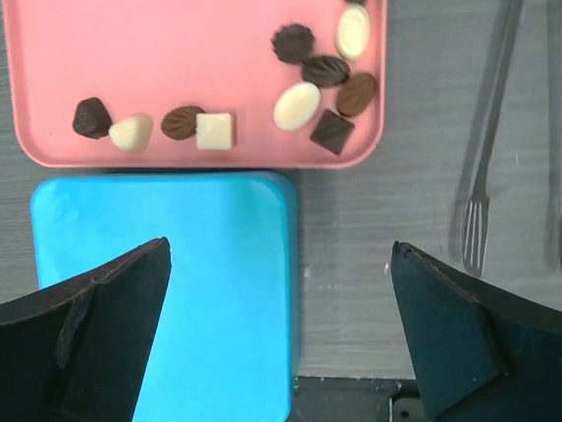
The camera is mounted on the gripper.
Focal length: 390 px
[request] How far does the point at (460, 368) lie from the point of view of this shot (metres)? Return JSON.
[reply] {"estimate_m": 0.092}
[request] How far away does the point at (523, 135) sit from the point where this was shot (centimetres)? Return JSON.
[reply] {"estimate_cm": 27.3}
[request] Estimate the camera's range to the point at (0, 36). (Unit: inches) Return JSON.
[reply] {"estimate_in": 13.0}
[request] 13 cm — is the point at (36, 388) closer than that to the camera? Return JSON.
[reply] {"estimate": true}
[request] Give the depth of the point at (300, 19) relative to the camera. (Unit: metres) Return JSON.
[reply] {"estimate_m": 0.284}
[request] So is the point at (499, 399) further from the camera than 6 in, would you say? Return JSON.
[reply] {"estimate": false}
